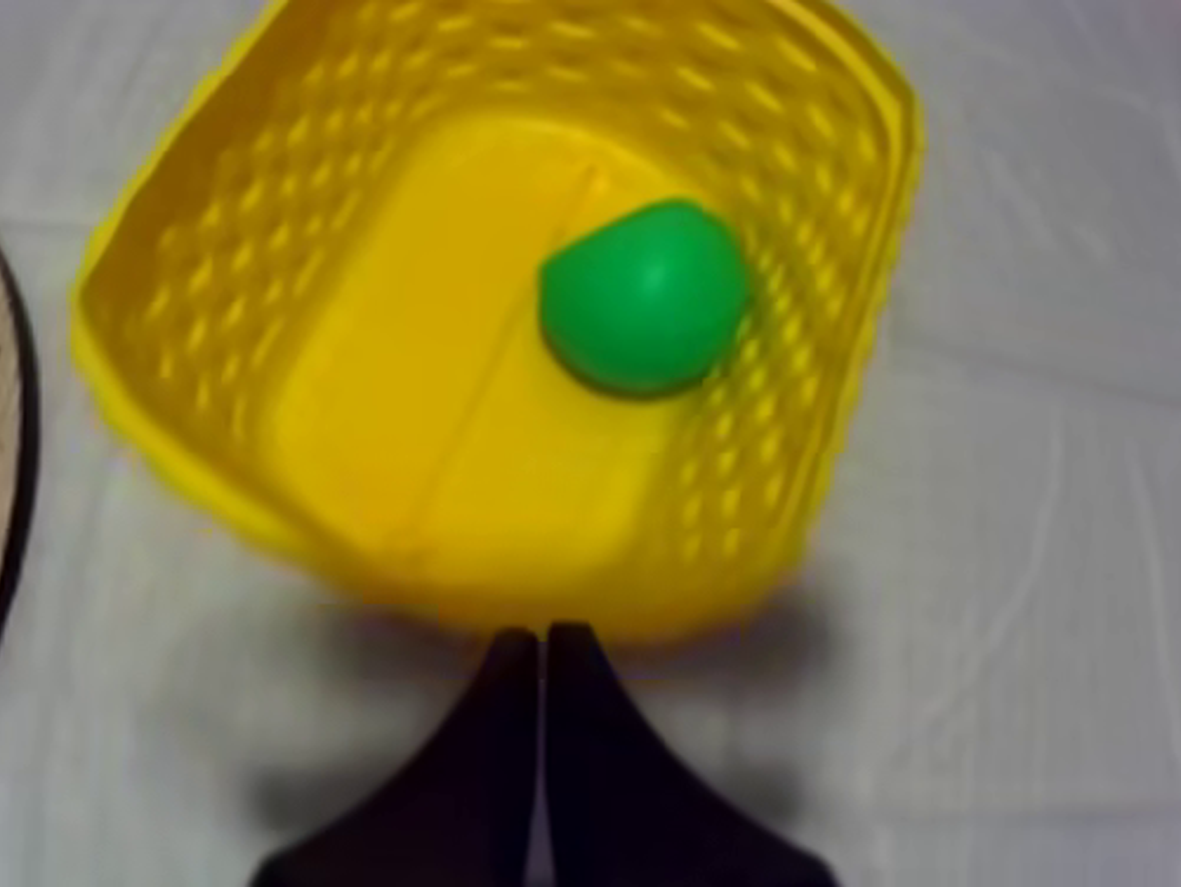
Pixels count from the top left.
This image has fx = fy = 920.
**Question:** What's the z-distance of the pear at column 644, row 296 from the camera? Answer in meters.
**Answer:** About 0.262 m.

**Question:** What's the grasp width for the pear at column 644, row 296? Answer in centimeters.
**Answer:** 6.6 cm or so.

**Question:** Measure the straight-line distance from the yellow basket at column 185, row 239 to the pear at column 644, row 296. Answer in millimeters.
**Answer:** 132 mm

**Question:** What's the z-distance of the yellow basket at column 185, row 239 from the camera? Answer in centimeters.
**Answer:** It's about 23.1 cm away.

